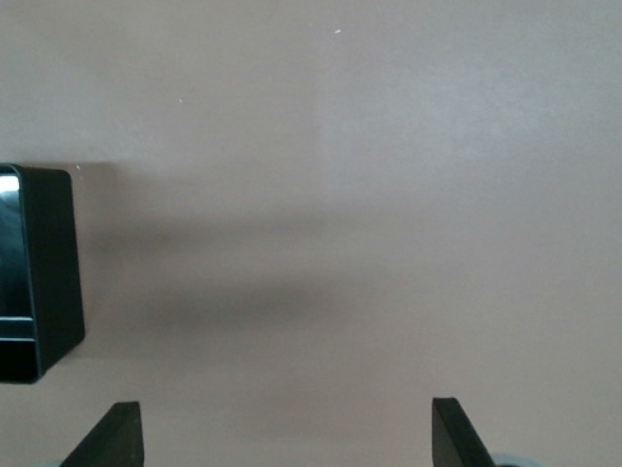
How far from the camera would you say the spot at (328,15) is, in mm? Around 538 mm
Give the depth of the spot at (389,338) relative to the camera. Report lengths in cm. Around 59 cm
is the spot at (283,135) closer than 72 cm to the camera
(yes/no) Yes
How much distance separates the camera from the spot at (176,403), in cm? Around 64 cm
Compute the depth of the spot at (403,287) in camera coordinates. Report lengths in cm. Around 58 cm
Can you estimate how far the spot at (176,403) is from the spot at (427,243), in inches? Around 15 in
